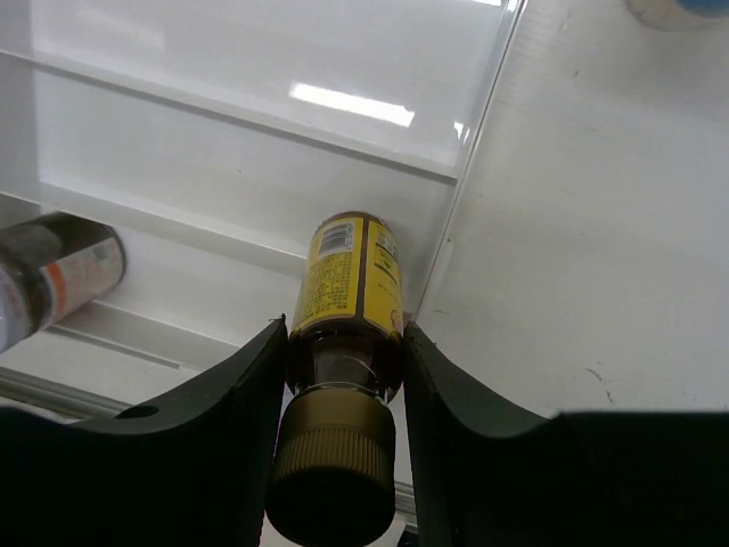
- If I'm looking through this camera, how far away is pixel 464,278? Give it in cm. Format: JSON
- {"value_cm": 28.7}
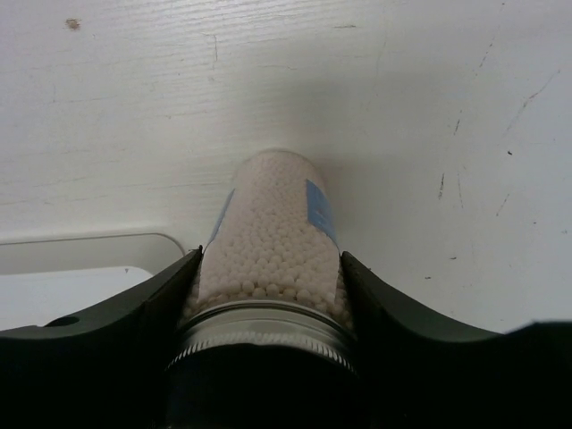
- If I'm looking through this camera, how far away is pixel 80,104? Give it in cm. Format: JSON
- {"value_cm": 20.0}
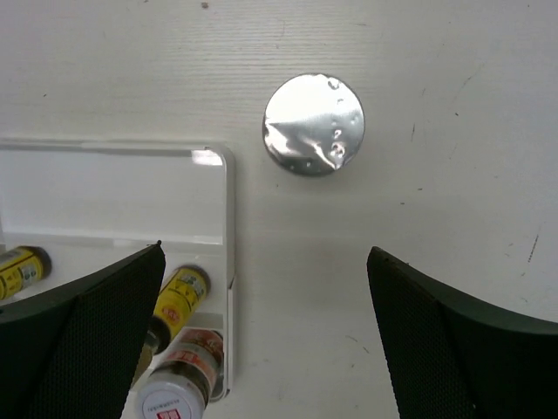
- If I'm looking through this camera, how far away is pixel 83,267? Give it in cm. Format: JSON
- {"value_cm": 38.0}
